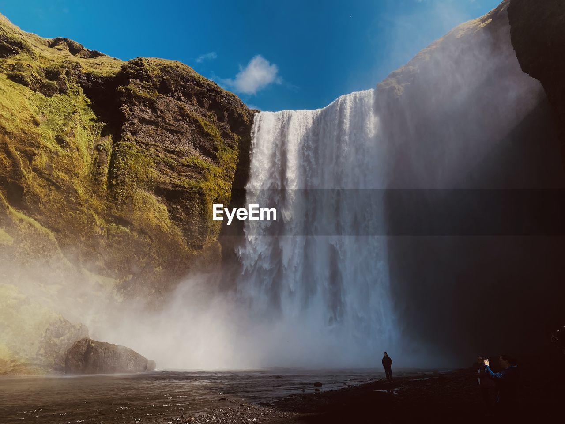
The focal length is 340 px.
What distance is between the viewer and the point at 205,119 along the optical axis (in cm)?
3372

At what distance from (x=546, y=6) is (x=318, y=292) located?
2323 cm

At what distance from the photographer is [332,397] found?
10.2 metres

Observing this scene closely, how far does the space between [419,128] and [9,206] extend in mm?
30666

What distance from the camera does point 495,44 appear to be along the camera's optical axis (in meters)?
24.8

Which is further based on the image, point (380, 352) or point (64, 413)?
point (380, 352)

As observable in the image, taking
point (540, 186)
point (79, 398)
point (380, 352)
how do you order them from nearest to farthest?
point (79, 398), point (540, 186), point (380, 352)

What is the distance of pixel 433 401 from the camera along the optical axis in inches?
362

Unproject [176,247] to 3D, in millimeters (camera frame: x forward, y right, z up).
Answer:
(28828, -9104, -3047)

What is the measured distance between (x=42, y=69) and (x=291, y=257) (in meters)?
25.9

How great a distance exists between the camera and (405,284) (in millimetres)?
28078

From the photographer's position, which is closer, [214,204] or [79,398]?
[79,398]

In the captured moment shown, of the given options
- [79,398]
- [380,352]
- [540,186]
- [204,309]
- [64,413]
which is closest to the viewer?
[64,413]

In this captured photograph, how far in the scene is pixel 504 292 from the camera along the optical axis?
24109 mm

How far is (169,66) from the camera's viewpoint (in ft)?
105

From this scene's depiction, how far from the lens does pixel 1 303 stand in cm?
1658

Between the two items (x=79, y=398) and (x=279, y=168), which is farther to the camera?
(x=279, y=168)

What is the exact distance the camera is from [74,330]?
1861 cm

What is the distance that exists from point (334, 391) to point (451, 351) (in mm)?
18859

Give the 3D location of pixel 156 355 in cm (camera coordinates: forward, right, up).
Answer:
(2469, -929, -1052)

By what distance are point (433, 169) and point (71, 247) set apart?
92.3 ft

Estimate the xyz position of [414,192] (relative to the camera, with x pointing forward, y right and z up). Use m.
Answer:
(28.59, 11.25, 1.63)

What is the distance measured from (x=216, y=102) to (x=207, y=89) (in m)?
1.48
